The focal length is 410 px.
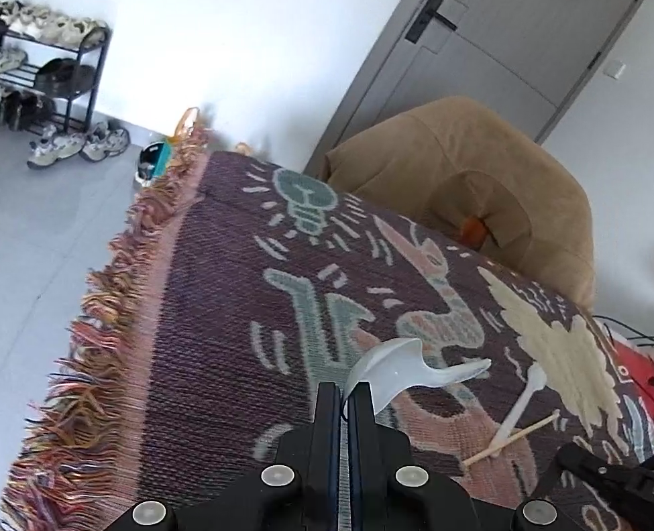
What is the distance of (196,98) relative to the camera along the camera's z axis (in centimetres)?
155.0

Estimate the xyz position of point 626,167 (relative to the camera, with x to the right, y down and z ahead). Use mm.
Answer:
(1056, -366, 1156)

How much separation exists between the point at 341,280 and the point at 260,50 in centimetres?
140.0

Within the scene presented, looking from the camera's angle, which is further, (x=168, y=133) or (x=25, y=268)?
(x=168, y=133)

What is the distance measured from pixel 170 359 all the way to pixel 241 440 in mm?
64

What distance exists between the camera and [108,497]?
151 millimetres

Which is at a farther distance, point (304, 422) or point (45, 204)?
point (45, 204)

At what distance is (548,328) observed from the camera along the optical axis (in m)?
0.499

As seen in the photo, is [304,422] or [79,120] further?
[79,120]

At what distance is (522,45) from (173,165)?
160.2 cm

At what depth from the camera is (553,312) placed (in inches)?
21.52

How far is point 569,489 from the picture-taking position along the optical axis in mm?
292

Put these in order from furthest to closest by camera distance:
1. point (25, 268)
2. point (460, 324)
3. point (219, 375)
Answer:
point (25, 268) → point (460, 324) → point (219, 375)

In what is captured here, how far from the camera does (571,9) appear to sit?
1.250 metres

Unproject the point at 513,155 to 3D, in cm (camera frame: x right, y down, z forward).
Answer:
(35.0, -21.3, 70.8)

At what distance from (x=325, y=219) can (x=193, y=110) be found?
108.6cm

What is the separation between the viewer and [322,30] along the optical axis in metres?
1.392

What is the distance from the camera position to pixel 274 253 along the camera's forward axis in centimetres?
34.5

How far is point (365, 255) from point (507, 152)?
18.51 inches

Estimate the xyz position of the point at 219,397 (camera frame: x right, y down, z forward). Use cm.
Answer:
(-6.3, 7.6, 22.5)

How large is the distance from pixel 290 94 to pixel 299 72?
0.339 ft

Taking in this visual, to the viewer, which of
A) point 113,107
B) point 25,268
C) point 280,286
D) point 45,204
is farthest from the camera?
point 113,107

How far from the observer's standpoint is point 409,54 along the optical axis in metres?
1.448
